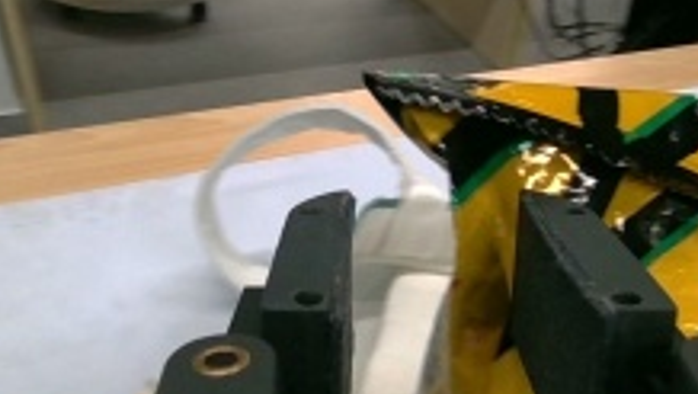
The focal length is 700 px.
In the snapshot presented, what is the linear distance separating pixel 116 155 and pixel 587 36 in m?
1.69

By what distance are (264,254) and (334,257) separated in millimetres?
272

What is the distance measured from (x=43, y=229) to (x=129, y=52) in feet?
4.91

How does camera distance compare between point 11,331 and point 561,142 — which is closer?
point 561,142

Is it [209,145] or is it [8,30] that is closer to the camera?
[209,145]

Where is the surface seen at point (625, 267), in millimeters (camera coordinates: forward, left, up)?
(79, -32, -8)

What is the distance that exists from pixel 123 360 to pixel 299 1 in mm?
1897

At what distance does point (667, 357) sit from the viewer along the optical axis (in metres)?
0.07

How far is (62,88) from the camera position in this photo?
160.4cm

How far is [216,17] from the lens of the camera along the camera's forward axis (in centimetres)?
194.5

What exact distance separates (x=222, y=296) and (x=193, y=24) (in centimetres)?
169.8

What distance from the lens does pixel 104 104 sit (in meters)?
1.57

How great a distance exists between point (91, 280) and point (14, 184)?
10.7 cm

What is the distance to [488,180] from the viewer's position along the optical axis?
0.12 meters

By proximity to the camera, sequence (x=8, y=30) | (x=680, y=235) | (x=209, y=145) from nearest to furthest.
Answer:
(x=680, y=235), (x=209, y=145), (x=8, y=30)

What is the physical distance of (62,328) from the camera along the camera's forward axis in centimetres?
31.1

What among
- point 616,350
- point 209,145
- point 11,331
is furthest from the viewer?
point 209,145

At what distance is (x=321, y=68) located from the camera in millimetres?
1768

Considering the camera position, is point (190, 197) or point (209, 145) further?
point (209, 145)

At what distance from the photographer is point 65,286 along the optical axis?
1.089ft

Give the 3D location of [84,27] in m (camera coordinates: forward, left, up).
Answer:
(1.849, 0.695, 0.446)

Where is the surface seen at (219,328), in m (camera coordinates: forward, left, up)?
(0.318, 0.059, -0.060)

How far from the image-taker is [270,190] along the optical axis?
402mm
